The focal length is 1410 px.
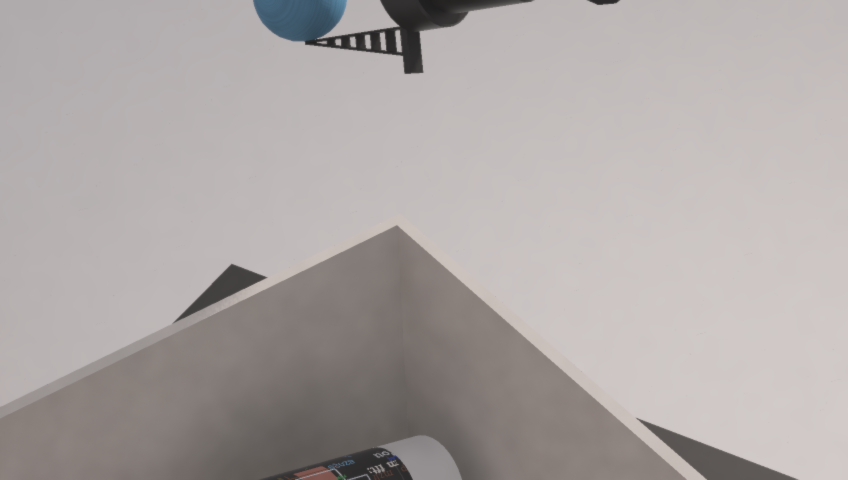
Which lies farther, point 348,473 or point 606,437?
point 348,473

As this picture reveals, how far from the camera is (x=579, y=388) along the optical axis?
84.6 centimetres

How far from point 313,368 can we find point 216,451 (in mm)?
88

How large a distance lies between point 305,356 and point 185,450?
10.3cm

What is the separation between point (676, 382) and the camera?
2.275 m

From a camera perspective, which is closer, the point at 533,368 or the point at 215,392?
the point at 533,368

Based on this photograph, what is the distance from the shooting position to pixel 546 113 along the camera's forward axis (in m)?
2.847

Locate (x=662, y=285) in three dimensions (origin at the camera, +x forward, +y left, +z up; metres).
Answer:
(2.450, -0.414, -0.079)

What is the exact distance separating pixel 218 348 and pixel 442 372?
16.9 cm

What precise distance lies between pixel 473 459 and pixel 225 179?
176.8 centimetres

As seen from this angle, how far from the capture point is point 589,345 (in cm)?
234.4

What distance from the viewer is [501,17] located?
3.127 meters

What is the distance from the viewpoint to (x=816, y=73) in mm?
2925

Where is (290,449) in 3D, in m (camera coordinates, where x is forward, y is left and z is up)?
(1.021, 0.097, -0.151)

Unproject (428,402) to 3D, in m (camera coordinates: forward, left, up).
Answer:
(1.043, -0.003, -0.120)

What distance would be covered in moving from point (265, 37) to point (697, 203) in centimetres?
104.8

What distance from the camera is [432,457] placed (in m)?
0.986

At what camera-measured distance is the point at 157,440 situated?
931mm

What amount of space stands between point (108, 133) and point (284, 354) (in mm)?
1975

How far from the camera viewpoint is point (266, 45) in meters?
3.069
